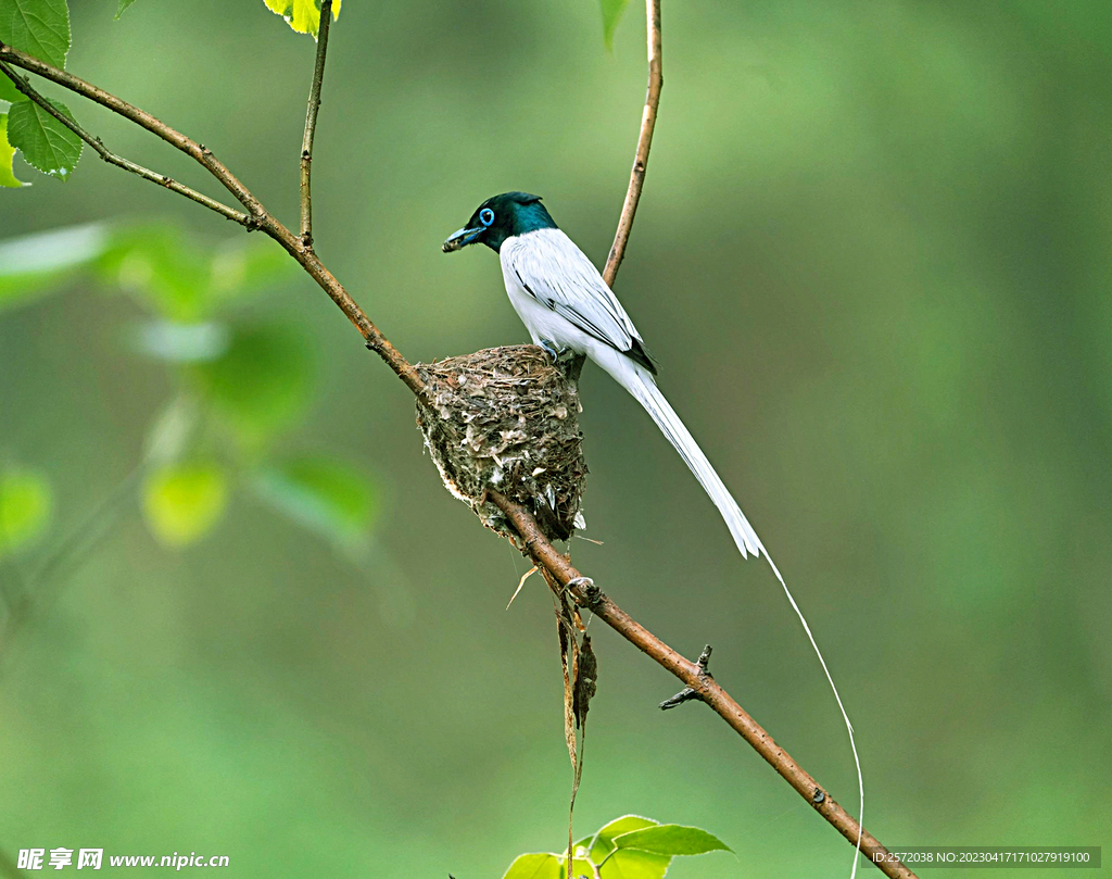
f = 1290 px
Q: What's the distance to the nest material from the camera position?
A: 0.503 metres
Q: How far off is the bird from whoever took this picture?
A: 0.535 metres
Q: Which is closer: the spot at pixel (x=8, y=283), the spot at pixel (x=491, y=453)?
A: the spot at pixel (x=8, y=283)
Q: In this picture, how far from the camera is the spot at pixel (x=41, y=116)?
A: 0.344 metres
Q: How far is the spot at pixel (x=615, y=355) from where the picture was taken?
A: 0.536 metres
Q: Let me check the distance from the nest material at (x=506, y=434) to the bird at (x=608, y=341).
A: 0.065 metres
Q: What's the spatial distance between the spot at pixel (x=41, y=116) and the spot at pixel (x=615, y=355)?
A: 0.256 metres
